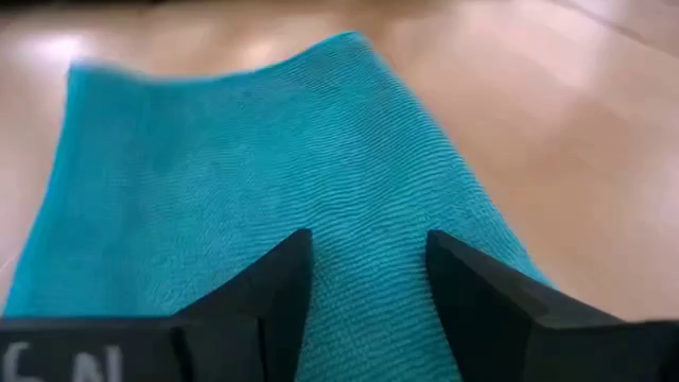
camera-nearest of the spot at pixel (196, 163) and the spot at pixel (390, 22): the spot at pixel (196, 163)
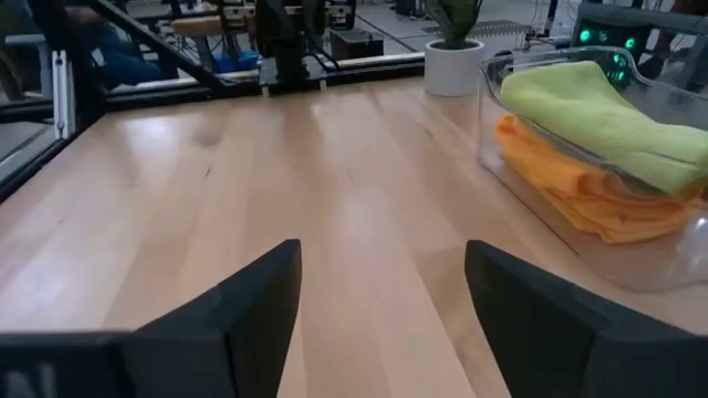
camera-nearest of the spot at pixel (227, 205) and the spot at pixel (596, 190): the spot at pixel (596, 190)
